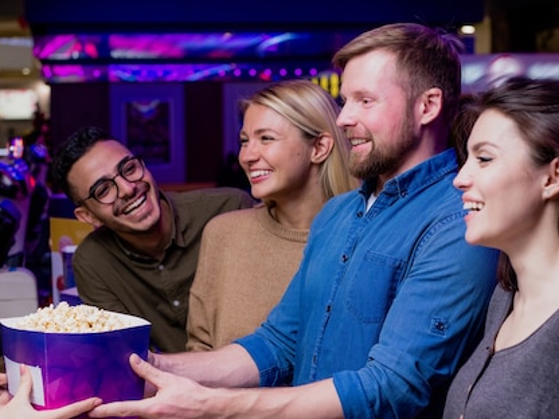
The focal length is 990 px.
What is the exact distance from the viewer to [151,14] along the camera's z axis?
11724 millimetres

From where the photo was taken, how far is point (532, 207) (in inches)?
62.5

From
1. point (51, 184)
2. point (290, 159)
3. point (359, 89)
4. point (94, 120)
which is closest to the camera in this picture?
point (359, 89)

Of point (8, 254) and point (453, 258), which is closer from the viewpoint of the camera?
point (453, 258)

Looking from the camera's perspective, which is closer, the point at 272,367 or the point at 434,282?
the point at 434,282

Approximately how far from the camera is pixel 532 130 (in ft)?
5.18

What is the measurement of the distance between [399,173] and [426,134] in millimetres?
96

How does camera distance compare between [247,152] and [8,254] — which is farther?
[8,254]

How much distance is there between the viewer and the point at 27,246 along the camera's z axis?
4.25 metres

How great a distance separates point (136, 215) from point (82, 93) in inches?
383

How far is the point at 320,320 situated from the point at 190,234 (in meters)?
1.18

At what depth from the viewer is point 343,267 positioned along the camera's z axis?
2034mm

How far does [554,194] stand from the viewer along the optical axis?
1.57 meters

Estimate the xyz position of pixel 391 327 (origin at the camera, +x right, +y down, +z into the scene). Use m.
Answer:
(0.20, 0.21, 1.81)

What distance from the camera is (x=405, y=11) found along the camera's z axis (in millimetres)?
12057

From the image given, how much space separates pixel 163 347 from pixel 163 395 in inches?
52.7

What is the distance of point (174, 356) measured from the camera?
224cm

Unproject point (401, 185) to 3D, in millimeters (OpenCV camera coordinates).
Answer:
(243, -47, 1982)

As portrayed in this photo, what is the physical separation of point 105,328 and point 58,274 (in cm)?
200

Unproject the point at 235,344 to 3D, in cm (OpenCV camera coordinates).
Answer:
(-10, 31, 230)

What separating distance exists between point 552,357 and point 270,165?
1.28 m

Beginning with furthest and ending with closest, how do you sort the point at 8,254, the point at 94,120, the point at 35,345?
the point at 94,120 → the point at 8,254 → the point at 35,345

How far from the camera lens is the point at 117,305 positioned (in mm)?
2990
